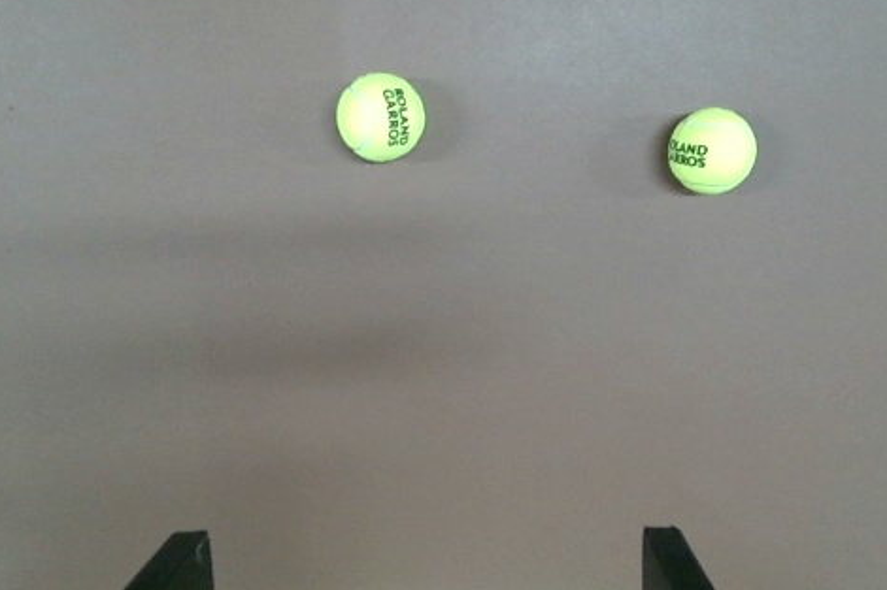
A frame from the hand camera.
Tell me the sideways offset of the yellow-green tennis ball seen at x=382, y=114 relative to the end effector.
Left: 57mm
What distance along the pointing axis separates the jaws from the yellow-green tennis ball seen at x=382, y=114?
413mm
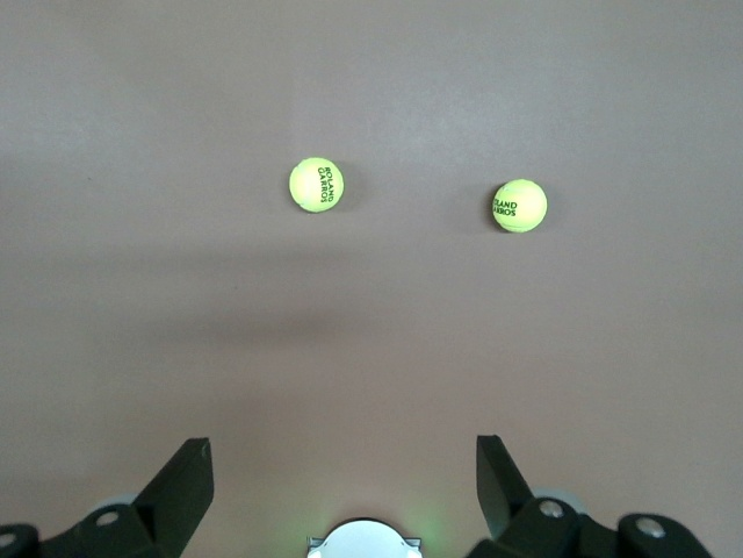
Tell me the sideways offset of the yellow-green tennis ball seen at x=316, y=180 relative to the end effector.
Left: 57mm
What distance along the pointing axis separates the jaws from the yellow-green tennis ball seen at x=316, y=180?
414mm
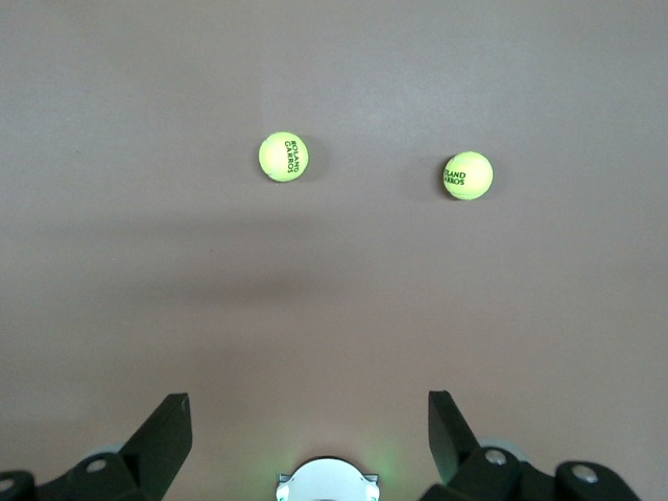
Tell me the sideways offset of the yellow-green tennis ball seen at x=284, y=153 relative to the end effector.
Left: 57mm
What distance along the pointing axis separates the jaws from the yellow-green tennis ball seen at x=284, y=153?
409mm
